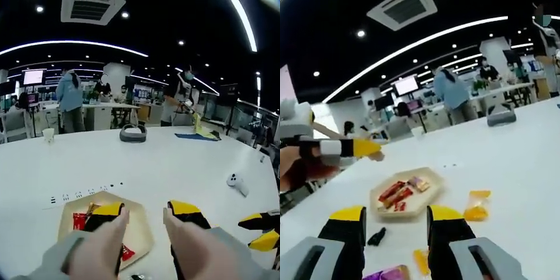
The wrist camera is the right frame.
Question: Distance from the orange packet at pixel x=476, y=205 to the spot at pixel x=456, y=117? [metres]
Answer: ~2.11 m.

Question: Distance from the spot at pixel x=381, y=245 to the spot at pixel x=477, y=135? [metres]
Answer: ~0.58 m.

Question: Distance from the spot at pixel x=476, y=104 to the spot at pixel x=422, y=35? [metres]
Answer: ~2.19 m.

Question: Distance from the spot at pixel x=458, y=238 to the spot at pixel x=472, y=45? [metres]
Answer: ~6.00 m.

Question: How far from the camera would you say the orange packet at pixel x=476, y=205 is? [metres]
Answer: ~0.23 m.

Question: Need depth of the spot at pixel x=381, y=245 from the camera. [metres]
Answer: ~0.22 m.

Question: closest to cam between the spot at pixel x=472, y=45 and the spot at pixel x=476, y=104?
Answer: The spot at pixel x=476, y=104.

